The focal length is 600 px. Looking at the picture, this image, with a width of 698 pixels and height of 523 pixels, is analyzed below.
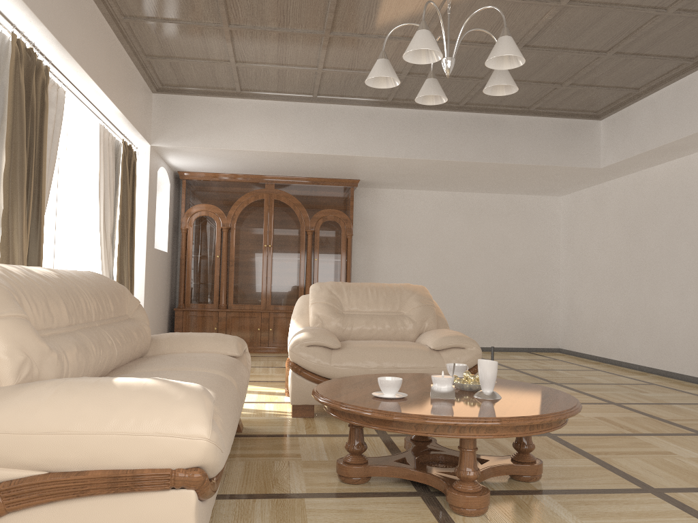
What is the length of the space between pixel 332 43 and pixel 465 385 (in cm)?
346

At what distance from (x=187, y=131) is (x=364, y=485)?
15.7 ft

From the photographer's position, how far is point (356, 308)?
4.58 metres

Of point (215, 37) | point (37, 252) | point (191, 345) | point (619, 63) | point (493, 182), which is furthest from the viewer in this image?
point (493, 182)

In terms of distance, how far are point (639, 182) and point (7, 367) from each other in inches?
275

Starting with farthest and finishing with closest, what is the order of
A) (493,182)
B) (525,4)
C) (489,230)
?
(489,230)
(493,182)
(525,4)

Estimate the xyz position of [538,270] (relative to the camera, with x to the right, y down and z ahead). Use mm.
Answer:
(2785, 125, 8869)

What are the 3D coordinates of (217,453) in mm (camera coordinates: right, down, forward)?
(-355, 521, 1637)

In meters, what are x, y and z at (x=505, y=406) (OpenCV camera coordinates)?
(0.61, 0.57, 2.37)

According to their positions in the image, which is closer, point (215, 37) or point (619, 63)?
point (215, 37)

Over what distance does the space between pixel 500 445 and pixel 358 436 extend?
108 cm

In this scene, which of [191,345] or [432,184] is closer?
[191,345]

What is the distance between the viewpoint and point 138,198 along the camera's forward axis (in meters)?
6.30

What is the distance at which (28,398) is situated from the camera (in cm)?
157

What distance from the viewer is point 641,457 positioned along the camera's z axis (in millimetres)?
3149

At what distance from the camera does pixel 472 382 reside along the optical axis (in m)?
2.69

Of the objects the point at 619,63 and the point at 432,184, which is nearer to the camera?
the point at 619,63

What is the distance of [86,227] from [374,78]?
441 cm

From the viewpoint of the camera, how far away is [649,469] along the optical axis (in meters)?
2.93

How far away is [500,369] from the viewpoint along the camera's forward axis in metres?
6.68

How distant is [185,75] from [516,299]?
18.1ft

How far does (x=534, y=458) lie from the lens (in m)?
2.70

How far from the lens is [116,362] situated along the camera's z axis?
261 centimetres
